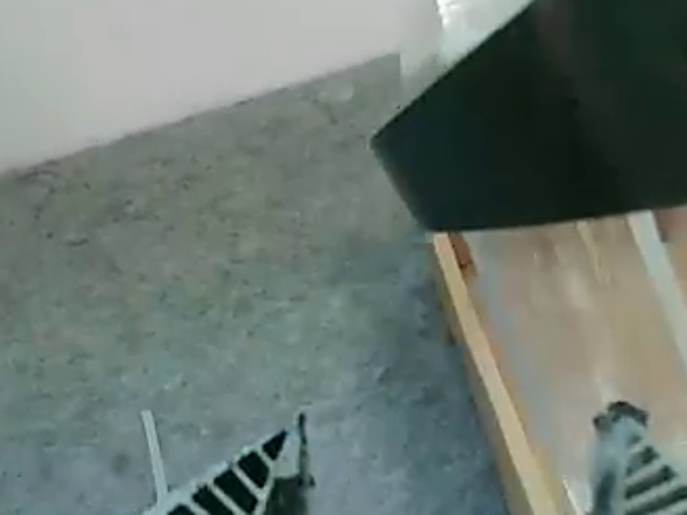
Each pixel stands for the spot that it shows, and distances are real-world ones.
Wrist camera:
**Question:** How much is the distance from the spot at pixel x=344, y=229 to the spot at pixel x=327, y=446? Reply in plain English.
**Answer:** Around 0.108 metres.

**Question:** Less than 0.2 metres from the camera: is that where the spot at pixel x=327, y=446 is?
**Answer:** No

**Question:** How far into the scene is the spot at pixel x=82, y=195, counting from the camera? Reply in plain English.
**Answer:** The camera is 0.428 metres from the spot at pixel x=82, y=195.

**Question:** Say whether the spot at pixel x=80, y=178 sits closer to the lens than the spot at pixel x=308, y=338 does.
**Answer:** No

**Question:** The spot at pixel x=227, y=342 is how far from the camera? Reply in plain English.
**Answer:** It's roughly 0.344 metres from the lens.

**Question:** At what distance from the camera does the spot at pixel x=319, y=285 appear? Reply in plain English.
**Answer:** Maybe 0.359 metres.

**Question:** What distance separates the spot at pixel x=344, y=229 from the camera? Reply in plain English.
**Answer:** 0.381 metres or so.

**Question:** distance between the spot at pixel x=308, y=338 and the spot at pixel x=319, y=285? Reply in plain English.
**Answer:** Looks like 0.027 metres.

